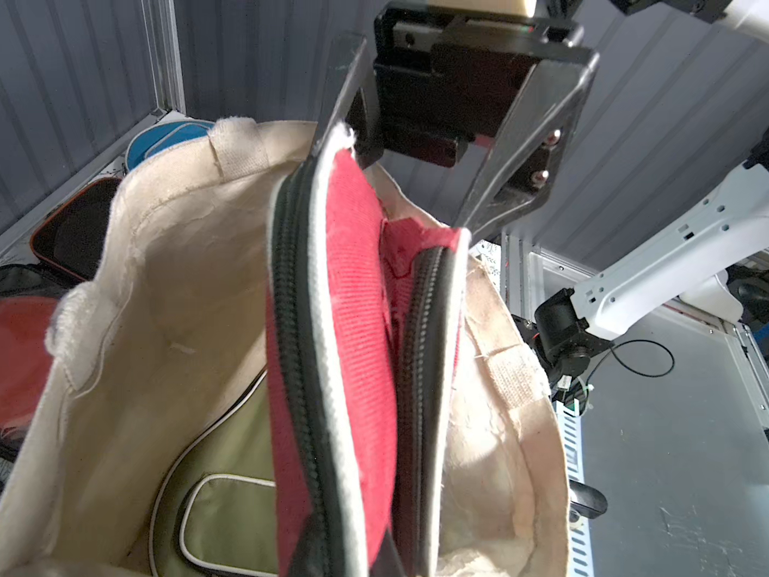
[request] Is the olive cover seen at <231, 520> inside 0.5 m of the manipulator's finger tips?
[reply] yes
